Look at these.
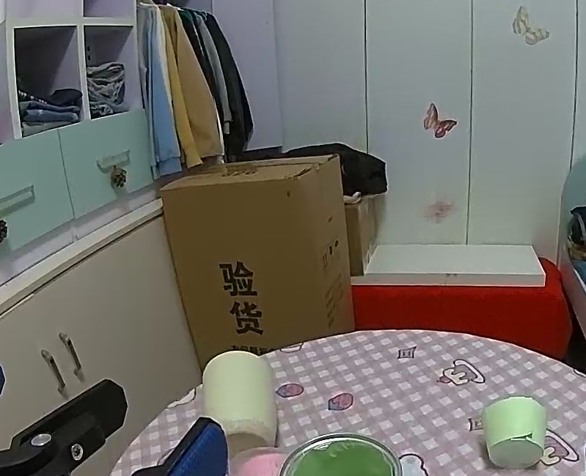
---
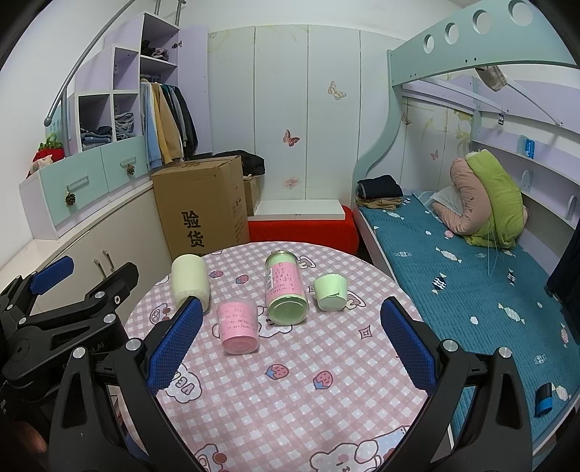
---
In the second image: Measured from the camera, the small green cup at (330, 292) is 0.4 meters away.
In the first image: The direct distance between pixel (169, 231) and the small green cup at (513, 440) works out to 1.1 meters.
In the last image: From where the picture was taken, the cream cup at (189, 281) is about 0.4 meters away.
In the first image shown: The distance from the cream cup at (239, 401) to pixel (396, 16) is 1.6 meters.
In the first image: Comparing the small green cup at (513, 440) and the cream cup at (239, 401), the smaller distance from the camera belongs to the small green cup.
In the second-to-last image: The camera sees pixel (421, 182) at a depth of 1.7 meters.
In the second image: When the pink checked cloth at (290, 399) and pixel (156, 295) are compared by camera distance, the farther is pixel (156, 295).
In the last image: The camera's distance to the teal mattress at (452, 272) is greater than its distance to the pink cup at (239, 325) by 0.6 meters.
